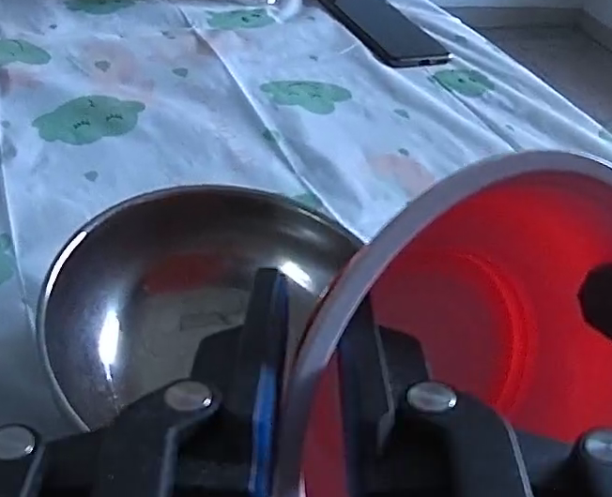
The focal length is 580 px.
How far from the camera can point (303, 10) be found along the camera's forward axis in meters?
0.515

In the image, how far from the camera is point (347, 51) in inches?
18.47

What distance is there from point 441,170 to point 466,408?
0.313 metres

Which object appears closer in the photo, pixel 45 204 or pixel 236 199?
pixel 236 199

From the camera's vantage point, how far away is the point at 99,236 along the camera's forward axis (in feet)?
0.667

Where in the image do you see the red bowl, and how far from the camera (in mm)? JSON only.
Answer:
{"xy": [480, 326], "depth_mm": 167}

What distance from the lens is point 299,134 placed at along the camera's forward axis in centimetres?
37.2

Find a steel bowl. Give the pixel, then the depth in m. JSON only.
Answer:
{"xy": [160, 289], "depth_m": 0.219}

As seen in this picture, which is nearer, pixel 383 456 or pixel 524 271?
pixel 383 456

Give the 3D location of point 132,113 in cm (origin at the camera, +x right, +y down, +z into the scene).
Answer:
(-11.2, -8.4, 34.9)

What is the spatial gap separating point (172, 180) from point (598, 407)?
251 millimetres

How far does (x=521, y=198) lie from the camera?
0.139 metres

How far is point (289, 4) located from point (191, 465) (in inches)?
20.30

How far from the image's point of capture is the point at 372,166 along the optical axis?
14.38 inches

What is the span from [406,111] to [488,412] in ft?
1.207

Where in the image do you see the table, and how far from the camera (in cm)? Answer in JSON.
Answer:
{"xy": [104, 101], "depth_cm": 35.1}

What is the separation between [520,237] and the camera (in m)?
0.150

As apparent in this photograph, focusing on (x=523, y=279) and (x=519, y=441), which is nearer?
(x=519, y=441)

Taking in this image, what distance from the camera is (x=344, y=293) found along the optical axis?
3.83 inches

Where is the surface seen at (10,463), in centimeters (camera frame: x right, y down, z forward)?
(-4.1, 3.2, 7.0)
